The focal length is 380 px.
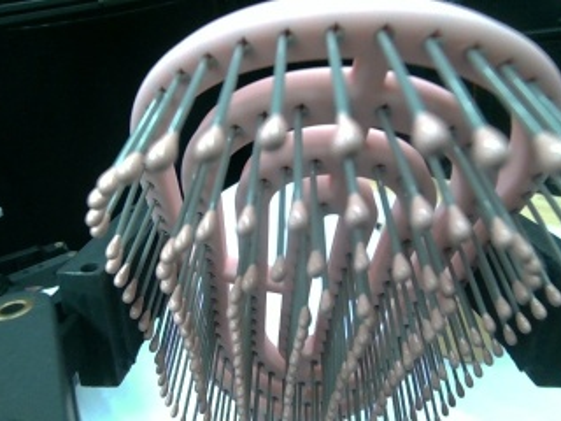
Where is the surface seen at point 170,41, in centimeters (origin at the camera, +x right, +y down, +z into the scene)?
(-34.0, -52.6, 118.0)

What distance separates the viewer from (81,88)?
40.31 inches

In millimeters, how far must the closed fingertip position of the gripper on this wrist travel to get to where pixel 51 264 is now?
261

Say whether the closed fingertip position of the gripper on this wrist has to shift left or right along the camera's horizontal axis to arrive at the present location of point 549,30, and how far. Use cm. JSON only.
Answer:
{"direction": "right", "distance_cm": 64.2}

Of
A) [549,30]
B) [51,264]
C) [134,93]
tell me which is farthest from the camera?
[134,93]

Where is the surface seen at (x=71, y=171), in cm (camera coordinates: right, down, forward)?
(-57.8, -10.9, 105.0)

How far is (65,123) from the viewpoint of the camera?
1.02m

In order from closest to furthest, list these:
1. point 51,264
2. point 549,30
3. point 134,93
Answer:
point 51,264, point 549,30, point 134,93

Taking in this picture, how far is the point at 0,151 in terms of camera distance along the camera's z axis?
93.5cm

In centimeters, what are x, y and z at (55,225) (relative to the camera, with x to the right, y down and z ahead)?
(-62.3, 4.1, 105.2)

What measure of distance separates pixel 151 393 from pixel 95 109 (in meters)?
0.97

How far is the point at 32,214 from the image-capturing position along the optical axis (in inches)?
39.77

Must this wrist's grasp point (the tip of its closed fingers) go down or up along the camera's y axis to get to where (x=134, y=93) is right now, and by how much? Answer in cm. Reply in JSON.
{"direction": "up", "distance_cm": 35.4}

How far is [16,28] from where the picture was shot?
2.919 feet

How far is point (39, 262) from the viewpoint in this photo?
0.30 m

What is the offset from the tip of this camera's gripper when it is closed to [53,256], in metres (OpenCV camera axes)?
(-0.190, 0.031, 0.191)

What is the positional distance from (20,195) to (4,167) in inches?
3.12

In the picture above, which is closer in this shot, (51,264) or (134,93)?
(51,264)

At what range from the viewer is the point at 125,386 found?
307 millimetres

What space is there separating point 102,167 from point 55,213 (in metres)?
0.18

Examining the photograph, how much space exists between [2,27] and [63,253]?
0.85 m

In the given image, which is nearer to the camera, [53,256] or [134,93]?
[53,256]

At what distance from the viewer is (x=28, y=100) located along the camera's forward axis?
0.95m

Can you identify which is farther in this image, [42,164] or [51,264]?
[42,164]

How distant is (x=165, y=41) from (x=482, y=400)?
4.020 feet

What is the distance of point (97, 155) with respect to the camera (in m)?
1.09

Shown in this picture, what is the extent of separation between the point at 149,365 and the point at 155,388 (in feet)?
0.09
